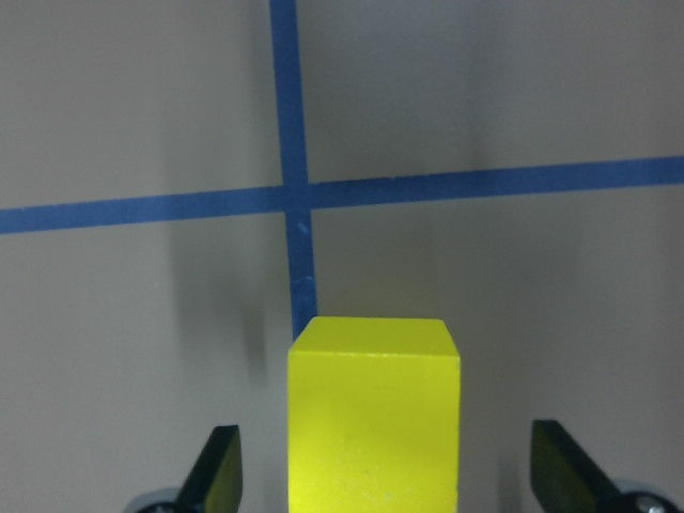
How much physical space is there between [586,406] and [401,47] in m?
0.152

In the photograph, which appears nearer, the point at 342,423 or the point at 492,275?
the point at 342,423

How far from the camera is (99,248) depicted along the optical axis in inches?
7.82

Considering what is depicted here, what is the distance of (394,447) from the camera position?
0.144 m

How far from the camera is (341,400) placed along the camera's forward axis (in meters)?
0.145

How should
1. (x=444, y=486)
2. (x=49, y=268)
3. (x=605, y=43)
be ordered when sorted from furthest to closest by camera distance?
(x=49, y=268), (x=605, y=43), (x=444, y=486)

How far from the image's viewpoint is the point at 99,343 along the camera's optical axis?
7.95 inches

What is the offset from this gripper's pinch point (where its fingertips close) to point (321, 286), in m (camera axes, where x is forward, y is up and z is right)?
(0.032, 0.046, -0.022)

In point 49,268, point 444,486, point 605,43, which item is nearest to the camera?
point 444,486

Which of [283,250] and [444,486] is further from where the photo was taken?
[283,250]

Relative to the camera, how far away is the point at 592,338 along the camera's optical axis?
185 mm

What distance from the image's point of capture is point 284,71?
7.38 inches

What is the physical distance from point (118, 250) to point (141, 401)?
6.2 centimetres

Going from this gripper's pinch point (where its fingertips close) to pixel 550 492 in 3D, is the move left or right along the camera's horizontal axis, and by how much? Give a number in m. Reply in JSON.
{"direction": "right", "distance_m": 0.043}

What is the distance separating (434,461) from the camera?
5.64 inches

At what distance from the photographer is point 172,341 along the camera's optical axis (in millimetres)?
199

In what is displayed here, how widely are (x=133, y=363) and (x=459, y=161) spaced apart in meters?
0.152

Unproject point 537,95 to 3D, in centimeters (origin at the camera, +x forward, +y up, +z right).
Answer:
(18.1, 5.9, 7.0)

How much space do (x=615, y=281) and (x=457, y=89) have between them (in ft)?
0.301

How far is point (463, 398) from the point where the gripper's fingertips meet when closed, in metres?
0.045

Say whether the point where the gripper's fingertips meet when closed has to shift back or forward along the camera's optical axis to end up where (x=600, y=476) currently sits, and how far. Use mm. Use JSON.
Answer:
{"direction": "back", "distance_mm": 46}

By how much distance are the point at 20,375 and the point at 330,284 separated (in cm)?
13.6

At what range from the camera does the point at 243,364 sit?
0.649ft

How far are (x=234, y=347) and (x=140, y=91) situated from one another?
0.107 m

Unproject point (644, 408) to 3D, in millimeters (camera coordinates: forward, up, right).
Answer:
(186, -57, 113)

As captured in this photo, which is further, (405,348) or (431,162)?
(431,162)

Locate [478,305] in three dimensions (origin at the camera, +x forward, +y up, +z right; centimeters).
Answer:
(18.8, -1.8, 5.1)
